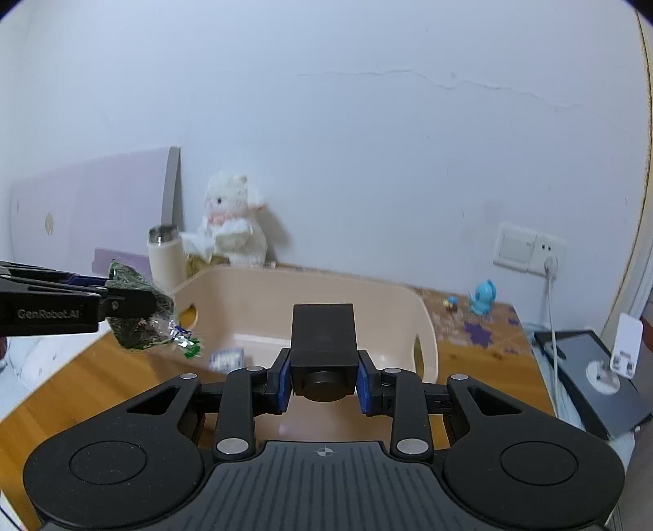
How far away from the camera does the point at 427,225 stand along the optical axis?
2.006ft

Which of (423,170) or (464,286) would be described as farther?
(464,286)

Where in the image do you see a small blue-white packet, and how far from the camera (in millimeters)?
(227, 358), 376 millimeters

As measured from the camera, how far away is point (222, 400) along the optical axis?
0.249 feet

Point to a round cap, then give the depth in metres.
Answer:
(324,387), 0.118 metres

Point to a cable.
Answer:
(550, 300)

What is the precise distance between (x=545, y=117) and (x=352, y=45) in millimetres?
425

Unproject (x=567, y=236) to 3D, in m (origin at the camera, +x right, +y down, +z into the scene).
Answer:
(0.537, -0.110, 0.518)

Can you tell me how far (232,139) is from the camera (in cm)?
64.1

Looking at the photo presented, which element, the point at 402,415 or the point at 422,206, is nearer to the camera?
the point at 402,415

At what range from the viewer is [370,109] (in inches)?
21.19

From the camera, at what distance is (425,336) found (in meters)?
0.320

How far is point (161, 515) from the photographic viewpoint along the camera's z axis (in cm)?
3.4

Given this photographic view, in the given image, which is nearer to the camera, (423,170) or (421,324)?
(421,324)

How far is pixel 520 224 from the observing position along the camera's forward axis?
0.546 m

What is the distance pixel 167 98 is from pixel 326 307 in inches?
32.41

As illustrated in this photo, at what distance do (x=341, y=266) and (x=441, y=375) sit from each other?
0.369 metres

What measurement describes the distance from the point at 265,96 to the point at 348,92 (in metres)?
0.189

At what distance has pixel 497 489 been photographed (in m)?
0.040

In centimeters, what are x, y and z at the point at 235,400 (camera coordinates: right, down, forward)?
(-2.5, 3.1, 7.6)

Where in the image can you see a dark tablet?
(607, 411)

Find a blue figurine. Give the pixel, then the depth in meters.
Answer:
(484, 297), 0.552 meters
